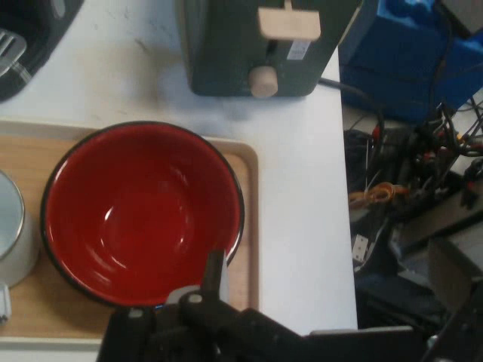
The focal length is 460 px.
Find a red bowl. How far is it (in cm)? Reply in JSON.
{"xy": [143, 197], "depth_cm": 40.7}
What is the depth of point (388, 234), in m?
0.759
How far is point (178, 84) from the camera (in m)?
0.484
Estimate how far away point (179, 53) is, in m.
0.500
